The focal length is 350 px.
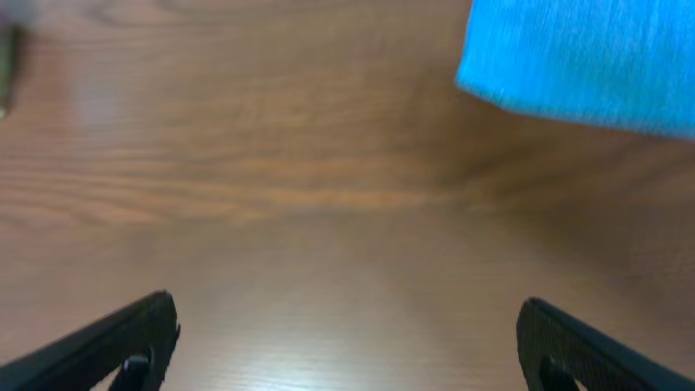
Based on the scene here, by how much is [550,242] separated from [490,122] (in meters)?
0.09

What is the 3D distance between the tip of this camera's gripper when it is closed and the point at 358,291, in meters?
0.16

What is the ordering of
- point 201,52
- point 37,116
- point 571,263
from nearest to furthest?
point 571,263 → point 201,52 → point 37,116

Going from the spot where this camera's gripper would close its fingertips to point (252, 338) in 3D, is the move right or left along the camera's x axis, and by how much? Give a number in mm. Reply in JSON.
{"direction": "left", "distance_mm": 67}

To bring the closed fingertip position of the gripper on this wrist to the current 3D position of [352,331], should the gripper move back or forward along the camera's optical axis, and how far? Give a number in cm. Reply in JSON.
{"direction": "forward", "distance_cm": 15.0}

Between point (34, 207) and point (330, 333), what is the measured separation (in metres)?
0.31

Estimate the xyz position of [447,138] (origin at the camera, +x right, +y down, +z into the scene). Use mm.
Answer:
(77, -41, 263)

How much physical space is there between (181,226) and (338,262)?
139 millimetres

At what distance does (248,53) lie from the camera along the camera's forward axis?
32.4 cm

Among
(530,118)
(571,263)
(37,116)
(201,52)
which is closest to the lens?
(571,263)

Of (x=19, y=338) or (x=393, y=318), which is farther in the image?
(x=19, y=338)

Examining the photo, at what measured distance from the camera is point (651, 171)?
228 mm

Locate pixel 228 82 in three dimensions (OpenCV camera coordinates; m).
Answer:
(-0.106, -0.102, 0.321)

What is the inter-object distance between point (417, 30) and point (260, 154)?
0.17m

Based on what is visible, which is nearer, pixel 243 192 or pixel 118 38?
pixel 243 192

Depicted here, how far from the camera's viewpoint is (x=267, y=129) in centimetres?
29.9

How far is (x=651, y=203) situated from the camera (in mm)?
224

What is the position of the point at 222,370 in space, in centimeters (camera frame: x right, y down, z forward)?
(-9.0, 13.0, 25.7)

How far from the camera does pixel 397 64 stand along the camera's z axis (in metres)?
0.29

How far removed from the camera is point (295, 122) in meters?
0.29

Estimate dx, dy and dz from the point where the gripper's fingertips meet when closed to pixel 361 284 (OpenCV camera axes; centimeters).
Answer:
(1.2, 2.9, 15.6)

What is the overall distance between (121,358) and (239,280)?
0.20 meters

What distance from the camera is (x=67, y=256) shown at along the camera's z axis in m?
0.31

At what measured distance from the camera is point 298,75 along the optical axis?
0.31 m

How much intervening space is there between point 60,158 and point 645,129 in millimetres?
494

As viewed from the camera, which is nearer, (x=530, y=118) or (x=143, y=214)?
(x=530, y=118)

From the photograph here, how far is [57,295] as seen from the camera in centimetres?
30.5
